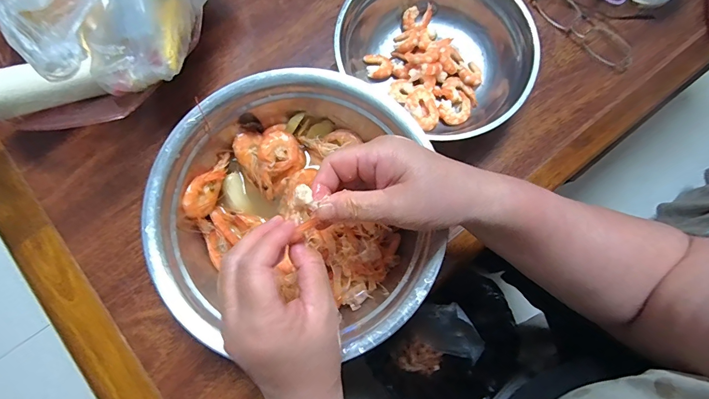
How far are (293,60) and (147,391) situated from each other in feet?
1.22

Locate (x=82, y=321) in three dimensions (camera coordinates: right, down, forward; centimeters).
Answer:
(-26.8, 12.0, 36.6)

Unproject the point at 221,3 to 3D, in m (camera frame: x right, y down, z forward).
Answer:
(-0.157, -0.230, 0.438)

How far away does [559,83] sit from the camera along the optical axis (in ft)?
1.39

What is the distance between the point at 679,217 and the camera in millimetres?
746

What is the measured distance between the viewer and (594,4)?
44.3 centimetres

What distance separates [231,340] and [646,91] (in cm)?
50.1

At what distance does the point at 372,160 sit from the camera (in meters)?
0.25

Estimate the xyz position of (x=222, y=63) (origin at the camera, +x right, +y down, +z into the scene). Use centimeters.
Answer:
(-15.0, -15.5, 42.5)

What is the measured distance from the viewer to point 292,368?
22.0 cm

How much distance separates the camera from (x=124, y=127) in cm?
40.7

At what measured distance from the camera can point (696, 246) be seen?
29.9cm

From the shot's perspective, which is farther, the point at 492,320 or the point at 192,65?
the point at 492,320

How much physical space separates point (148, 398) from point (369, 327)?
231mm

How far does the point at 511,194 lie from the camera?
256 millimetres

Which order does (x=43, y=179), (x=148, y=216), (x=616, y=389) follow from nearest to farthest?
(x=616, y=389), (x=148, y=216), (x=43, y=179)

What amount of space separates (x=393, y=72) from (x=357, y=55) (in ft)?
0.15

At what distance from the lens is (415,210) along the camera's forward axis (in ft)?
0.81

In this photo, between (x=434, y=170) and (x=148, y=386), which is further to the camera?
(x=148, y=386)

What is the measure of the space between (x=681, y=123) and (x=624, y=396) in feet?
3.47

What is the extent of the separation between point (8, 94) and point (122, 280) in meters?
0.20

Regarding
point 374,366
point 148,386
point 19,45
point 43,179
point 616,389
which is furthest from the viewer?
point 374,366
